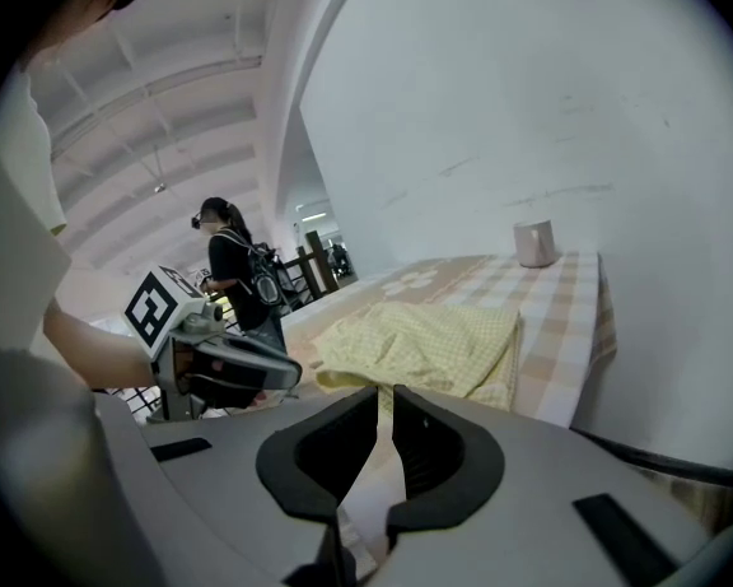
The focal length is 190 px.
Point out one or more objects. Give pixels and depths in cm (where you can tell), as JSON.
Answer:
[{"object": "pants", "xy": [428, 338]}, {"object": "person", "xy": [237, 274], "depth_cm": 106.6}]

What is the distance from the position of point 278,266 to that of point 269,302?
0.255 metres

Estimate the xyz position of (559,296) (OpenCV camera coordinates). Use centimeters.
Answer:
(28.3, 0.4, 20.6)

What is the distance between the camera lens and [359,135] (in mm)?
764

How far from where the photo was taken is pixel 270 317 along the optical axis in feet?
3.788

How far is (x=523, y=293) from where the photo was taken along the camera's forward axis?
25.8 cm

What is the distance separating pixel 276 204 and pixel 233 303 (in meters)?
2.837

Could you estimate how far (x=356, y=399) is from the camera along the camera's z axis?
0.293 feet

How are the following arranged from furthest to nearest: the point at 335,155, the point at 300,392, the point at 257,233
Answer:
the point at 257,233 → the point at 335,155 → the point at 300,392

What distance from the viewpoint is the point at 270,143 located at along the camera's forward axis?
199.3cm

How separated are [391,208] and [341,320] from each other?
59.8 cm

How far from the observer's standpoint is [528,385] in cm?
12.4

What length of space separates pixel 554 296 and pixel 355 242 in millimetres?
1160

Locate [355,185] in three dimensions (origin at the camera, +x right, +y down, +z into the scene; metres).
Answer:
(-0.066, -0.592, 0.974)

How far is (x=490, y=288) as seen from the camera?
321 millimetres

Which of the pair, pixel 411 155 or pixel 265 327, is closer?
pixel 411 155

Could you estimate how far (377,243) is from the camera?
104.1 centimetres

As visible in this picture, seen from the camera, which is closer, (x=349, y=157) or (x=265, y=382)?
(x=265, y=382)
